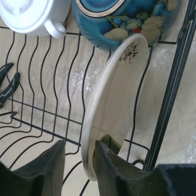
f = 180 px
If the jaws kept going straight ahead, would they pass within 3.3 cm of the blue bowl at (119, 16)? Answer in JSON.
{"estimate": false}
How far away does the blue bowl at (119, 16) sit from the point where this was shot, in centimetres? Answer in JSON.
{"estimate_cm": 16.1}
